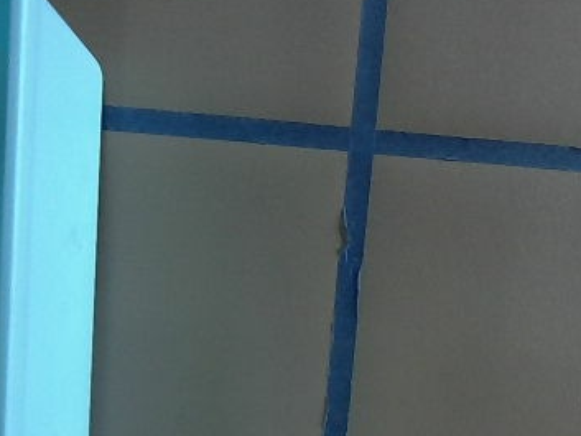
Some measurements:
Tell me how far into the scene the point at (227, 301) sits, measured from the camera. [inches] ~12.4 in
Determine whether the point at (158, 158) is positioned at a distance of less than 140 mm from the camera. nope
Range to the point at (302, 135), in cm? ~31.3 cm
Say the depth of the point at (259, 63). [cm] ~31.5 cm
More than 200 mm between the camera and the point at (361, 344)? yep
